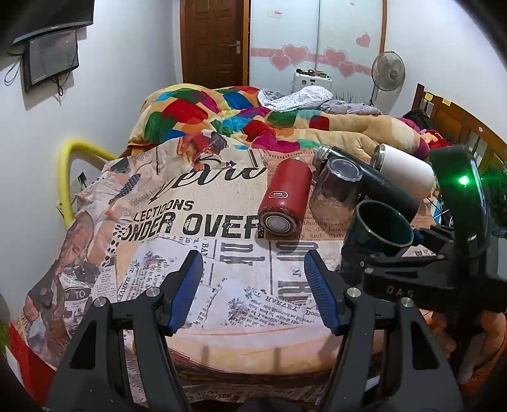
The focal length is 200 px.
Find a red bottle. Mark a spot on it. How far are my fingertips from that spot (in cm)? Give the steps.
Where the fingertips would meet: pixel (253, 255), depth ≈ 13.1 cm
Red bottle: pixel (282, 208), depth ≈ 22.8 cm
Forward = object depth - fingertip depth = 22.8 - 13.1 = 9.7 cm
Right of the fingertips ≈ 3.3 cm
Down from the fingertips ≈ -3.1 cm
Total distance = √(forward² + right² + down²) = √(9.7² + 3.3² + (-3.1)²) = 10.7 cm
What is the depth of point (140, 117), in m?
0.682
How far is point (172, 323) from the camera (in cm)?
6.0
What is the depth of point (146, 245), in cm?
26.8
